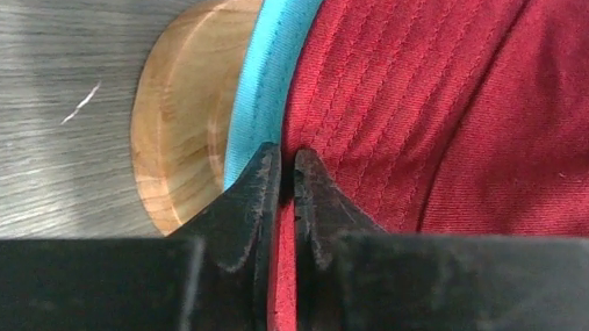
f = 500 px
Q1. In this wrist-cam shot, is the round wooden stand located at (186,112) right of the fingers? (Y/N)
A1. N

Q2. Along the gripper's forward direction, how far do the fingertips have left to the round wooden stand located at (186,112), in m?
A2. 0.070 m

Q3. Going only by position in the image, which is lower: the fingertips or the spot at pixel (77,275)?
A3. the spot at pixel (77,275)

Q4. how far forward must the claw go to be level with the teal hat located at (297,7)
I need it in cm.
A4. 3.9 cm

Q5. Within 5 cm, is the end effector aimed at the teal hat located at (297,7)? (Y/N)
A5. Y

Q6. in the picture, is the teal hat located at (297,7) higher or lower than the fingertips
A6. higher

